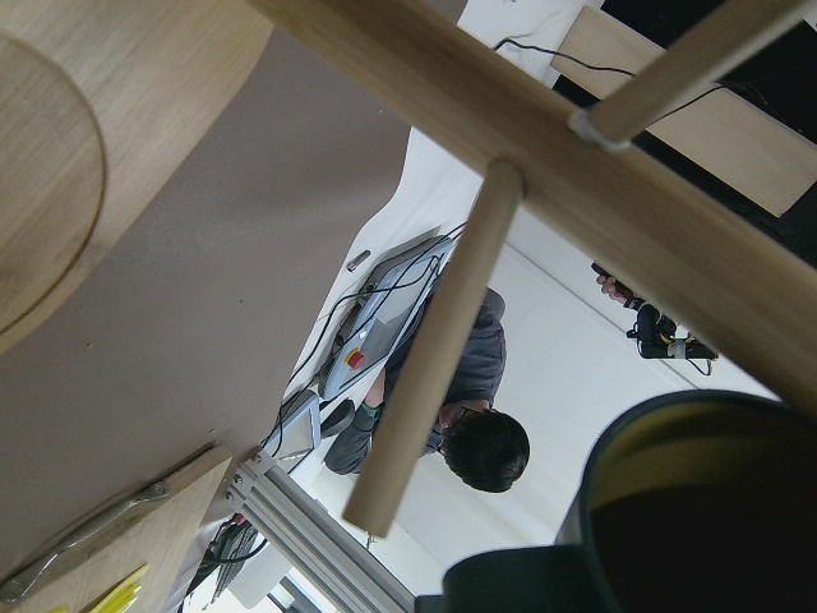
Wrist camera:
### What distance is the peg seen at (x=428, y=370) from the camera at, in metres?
From the lens, the peg seen at (x=428, y=370) is about 0.116m away.

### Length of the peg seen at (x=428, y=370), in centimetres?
Lengthwise, the peg seen at (x=428, y=370) comes in at around 8.0cm.

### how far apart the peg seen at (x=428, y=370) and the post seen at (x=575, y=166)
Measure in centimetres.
The peg seen at (x=428, y=370) and the post seen at (x=575, y=166) sit about 5.2cm from each other.

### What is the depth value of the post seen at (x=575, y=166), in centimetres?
In this image, the depth of the post seen at (x=575, y=166) is roughly 12.3cm.

